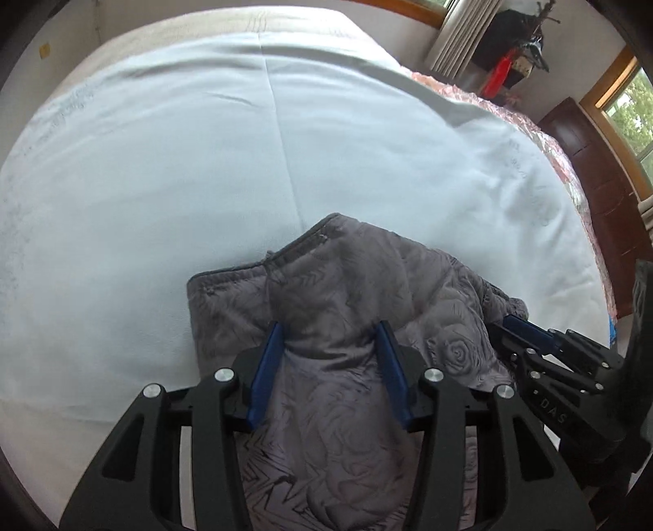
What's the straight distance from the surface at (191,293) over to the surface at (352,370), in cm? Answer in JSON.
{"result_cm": 9.3}
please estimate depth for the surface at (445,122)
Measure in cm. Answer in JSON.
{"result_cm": 30.7}
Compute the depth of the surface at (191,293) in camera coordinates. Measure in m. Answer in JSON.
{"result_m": 0.121}
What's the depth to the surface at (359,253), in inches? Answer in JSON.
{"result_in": 5.0}
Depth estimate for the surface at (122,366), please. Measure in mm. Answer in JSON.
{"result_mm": 124}
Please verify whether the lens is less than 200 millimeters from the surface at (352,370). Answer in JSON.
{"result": true}
